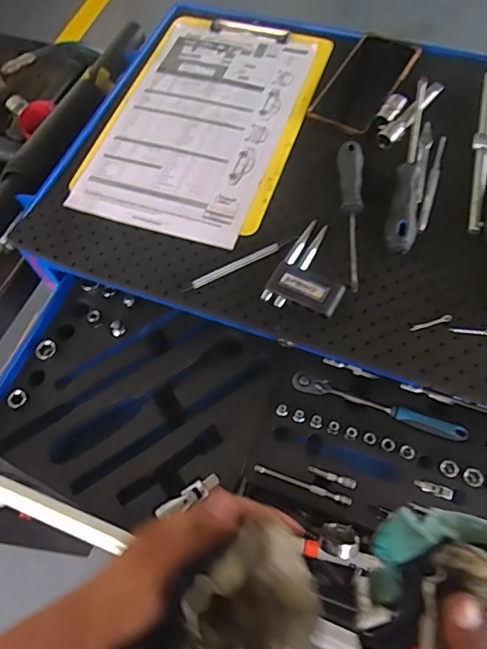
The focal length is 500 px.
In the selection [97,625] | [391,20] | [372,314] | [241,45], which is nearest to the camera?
[97,625]

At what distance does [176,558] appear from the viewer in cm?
31.4

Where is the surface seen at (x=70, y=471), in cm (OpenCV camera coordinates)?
(-18.5, 15.7, 53.4)

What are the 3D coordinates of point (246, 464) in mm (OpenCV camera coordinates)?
(3, 146, 522)

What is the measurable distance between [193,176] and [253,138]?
9.1 centimetres

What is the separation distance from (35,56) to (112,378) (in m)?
0.635

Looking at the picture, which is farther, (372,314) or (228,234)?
(228,234)

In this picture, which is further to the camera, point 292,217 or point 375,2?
point 375,2

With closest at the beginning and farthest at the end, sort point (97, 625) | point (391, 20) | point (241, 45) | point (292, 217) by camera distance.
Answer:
point (97, 625)
point (292, 217)
point (241, 45)
point (391, 20)

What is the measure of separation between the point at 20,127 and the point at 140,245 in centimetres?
36.8

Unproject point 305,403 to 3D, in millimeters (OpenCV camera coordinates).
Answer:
(67, 86, 545)

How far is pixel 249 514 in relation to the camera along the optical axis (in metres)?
0.330

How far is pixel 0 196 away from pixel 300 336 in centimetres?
43.1

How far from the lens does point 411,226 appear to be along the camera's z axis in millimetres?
520

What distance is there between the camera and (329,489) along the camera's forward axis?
0.511 metres

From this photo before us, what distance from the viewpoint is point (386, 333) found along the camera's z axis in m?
0.494

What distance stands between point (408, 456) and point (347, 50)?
1.727 ft

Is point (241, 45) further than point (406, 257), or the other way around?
point (241, 45)

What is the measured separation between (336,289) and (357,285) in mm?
24

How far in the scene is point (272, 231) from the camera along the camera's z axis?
1.808 ft

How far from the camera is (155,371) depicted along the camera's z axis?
22.64 inches

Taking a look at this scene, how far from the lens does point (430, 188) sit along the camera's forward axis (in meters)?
0.563

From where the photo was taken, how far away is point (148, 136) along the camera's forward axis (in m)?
0.631
